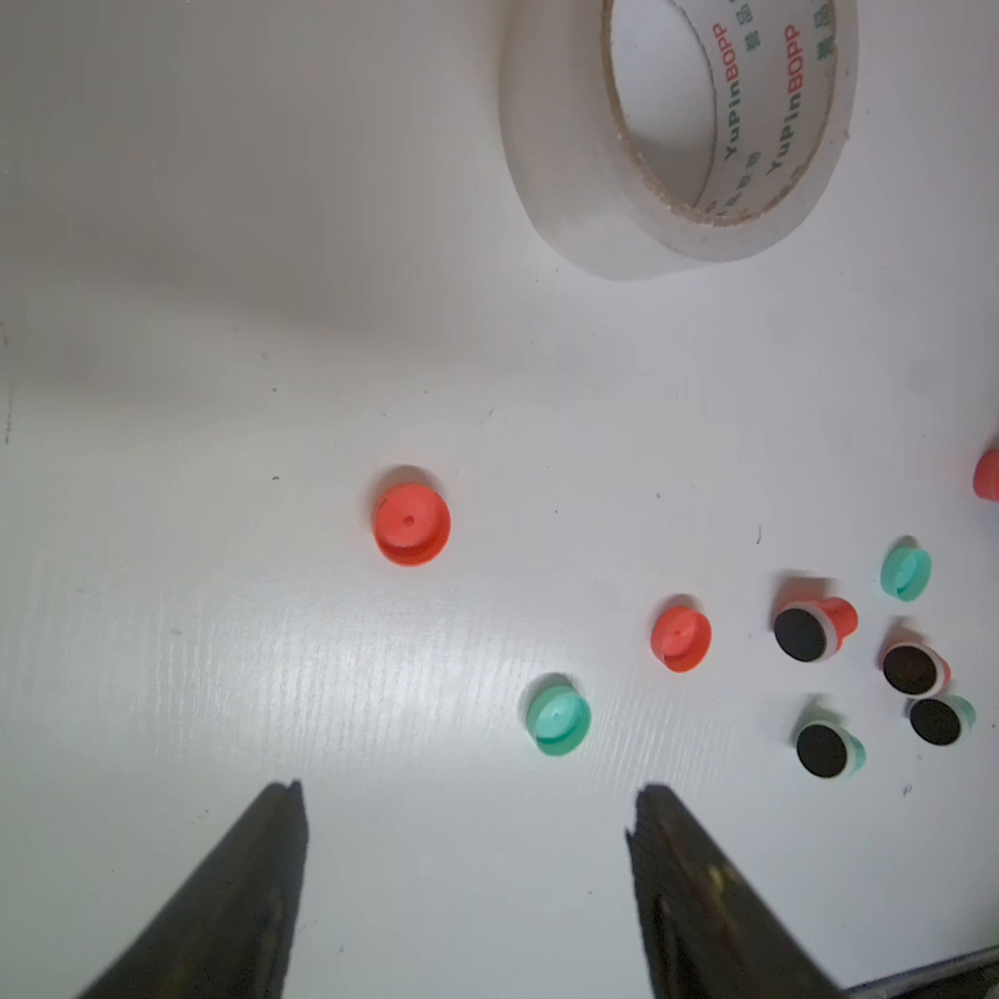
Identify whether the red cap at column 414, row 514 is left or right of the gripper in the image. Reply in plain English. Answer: Measured against the claw, the red cap at column 414, row 514 lies left.
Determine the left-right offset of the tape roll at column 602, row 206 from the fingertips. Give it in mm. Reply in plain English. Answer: The side-to-side move that centers the gripper on the tape roll at column 602, row 206 is 37 millimeters right.
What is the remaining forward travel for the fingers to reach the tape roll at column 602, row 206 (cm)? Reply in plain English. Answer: Looking down the gripper's axis, the fingertips are behind the tape roll at column 602, row 206 by 11.2 centimeters.
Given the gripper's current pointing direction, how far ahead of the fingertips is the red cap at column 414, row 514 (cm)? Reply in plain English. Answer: The red cap at column 414, row 514 lies ahead of the gripper tips, along the gripper axis, by 10.6 centimeters.
